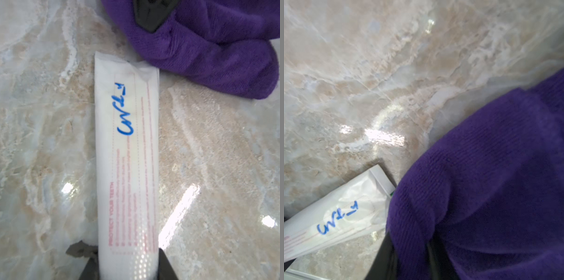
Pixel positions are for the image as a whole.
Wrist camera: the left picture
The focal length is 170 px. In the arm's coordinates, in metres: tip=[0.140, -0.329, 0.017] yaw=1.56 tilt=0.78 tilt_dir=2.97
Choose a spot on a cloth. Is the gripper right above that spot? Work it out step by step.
Cloth: pixel (206, 48)
Going straight down, the gripper lands at: (130, 252)
Error right in the image ≈ 0.056 m
Error up in the image ≈ 0.130 m
Image right, in the arm's axes = (cos(yaw), sin(yaw)) = (cos(1.56), sin(1.56)) = (0.011, 1.000)
Image up, in the arm's axes = (-sin(yaw), cos(yaw)) = (-1.000, 0.011)
Move = error right * image right + error up * image up = 0.056 * (0.011, 1.000) + 0.130 * (-1.000, 0.011) = (-0.129, 0.057) m
New position = tip + move = (0.140, -0.329) + (-0.129, 0.057) = (0.011, -0.272) m
Length of the move = sqrt((-0.129)^2 + 0.057^2) = 0.141 m
Lined up (within 0.02 m)? 0.141 >= 0.02, so no
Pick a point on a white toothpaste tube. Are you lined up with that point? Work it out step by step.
White toothpaste tube: pixel (127, 160)
Going straight down, the gripper lands at: (130, 252)
Error right in the image ≈ -0.003 m
Error up in the image ≈ 0.046 m
Image right, in the arm's axes = (cos(yaw), sin(yaw)) = (cos(1.56), sin(1.56)) = (0.011, 1.000)
Image up, in the arm's axes = (-sin(yaw), cos(yaw)) = (-1.000, 0.011)
Move = error right * image right + error up * image up = -0.003 * (0.011, 1.000) + 0.046 * (-1.000, 0.011) = (-0.046, -0.002) m
New position = tip + move = (0.140, -0.329) + (-0.046, -0.002) = (0.094, -0.331) m
Length of the move = sqrt((-0.046)^2 + (-0.002)^2) = 0.046 m
Lined up (within 0.02 m)? 0.046 >= 0.02, so no
